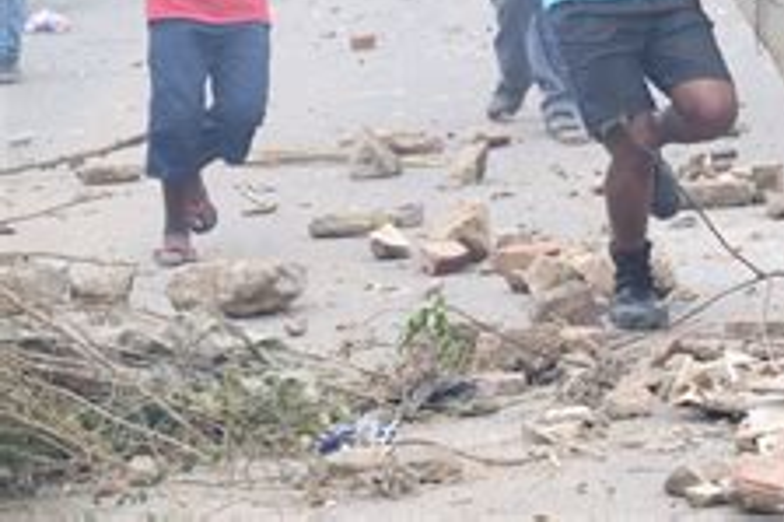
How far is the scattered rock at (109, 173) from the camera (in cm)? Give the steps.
Edge pixels: (76, 173), (143, 173)
True size ~ 24.2 cm
Size in the image = 143 - 76 = 67 px
Focal length ~ 4780 px
Depth = focal length * true size / size in the image = 4780 * 24.2 / 67 = 1726.5 cm
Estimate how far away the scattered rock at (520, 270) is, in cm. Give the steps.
Edge pixels: (553, 241), (515, 292)
True size ~ 17.9 cm
Size in the image = sqrt((553 - 515)**2 + (292 - 241)**2) = 64 px
Depth = focal length * true size / size in the image = 4780 * 17.9 / 64 = 1336.9 cm
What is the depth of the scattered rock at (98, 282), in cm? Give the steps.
Edge pixels: (68, 285), (134, 285)
True size ~ 17.3 cm
Size in the image = 134 - 68 = 66 px
Depth = focal length * true size / size in the image = 4780 * 17.3 / 66 = 1252.9 cm
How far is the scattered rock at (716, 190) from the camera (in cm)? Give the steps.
Edge pixels: (685, 195), (757, 187)
True size ~ 23.4 cm
Size in the image = sqrt((757 - 685)**2 + (195 - 187)**2) = 72 px
Depth = focal length * true size / size in the image = 4780 * 23.4 / 72 = 1553.5 cm
